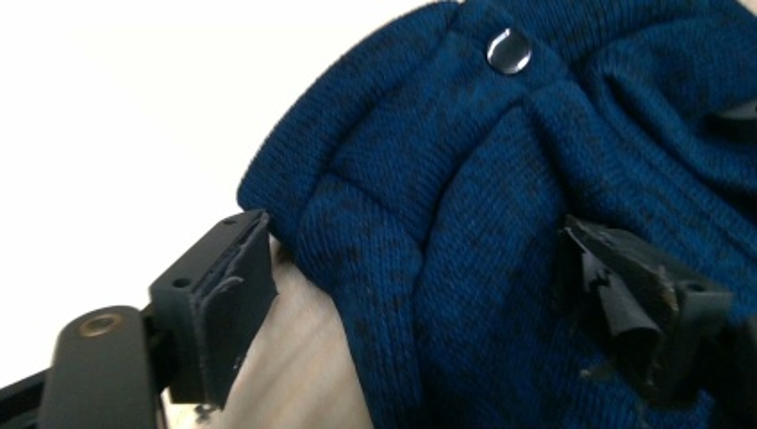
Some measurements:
width across the small shiny snap button ... 1.2 centimetres
the small shiny snap button near x=509, y=50 → the knit near x=500, y=224 length ... 4.9 centimetres
